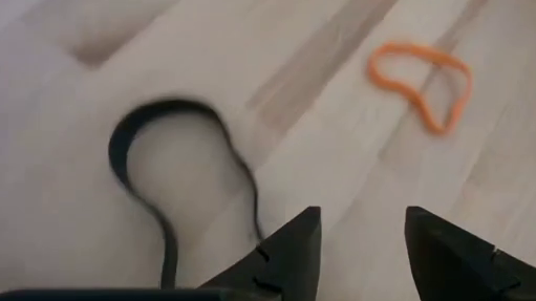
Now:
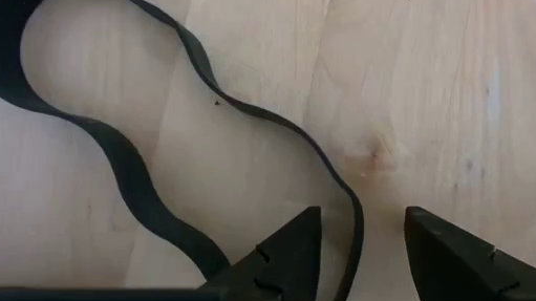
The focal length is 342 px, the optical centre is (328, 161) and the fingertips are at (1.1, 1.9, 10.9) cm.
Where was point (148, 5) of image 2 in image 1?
[234, 152]
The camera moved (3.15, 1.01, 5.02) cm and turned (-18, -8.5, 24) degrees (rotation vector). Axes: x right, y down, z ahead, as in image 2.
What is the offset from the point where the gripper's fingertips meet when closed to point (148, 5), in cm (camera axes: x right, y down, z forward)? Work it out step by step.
In image 1: (234, 152)
Lens distortion: small
Corrected for the turn = (234, 152) rotated by (18, 8.5, -24) degrees = (265, 75)
Parallax in x = 265 - 148 = 117 px
Pixels from centre = 265 - 328 = -63 px
Depth = (focal length * move right - pixels from centre * move ahead) / parallax = (342 * 3.15 - (-63) * 5.02) / 117 = (1077.3 - (-316.26)) / 117 = 1393.56 / 117 = 11.9 cm
Right of the camera = (x - centre x) * depth / focal length = (148 - 328) * 11.9 / 342 = -6.3 cm
Down from the camera = (y - centre y) * depth / focal length = (5 - 161) * 11.9 / 342 = -5.4 cm
Offset = (right, down, depth) - fingertips = (-6.3, -5.4, 11.9) - (1.1, 1.9, 10.9) = (-7.4, -7.3, 1.0) cm
Is that point where the fingertips would close? no
